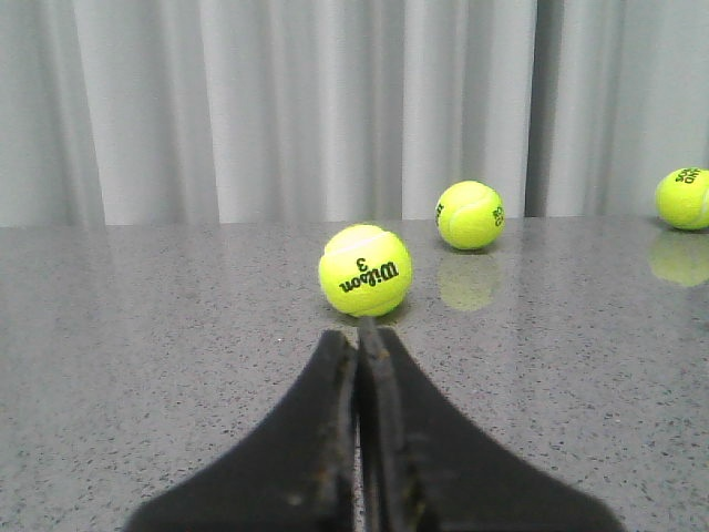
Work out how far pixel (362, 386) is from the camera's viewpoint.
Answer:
Its depth is about 107 millimeters.
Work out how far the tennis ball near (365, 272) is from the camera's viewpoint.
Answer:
Its depth is about 372 millimeters.
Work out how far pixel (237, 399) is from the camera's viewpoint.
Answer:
Its depth is about 307 millimeters.
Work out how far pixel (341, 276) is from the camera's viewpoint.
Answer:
Its depth is about 376 millimeters.
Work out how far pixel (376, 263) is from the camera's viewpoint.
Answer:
Its depth is about 374 millimeters.
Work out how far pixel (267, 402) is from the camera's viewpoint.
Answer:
Its depth is about 303 millimeters.
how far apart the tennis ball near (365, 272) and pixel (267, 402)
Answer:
Best guess: 112 millimeters.
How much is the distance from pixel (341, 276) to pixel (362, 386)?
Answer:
They're about 270 millimeters apart.
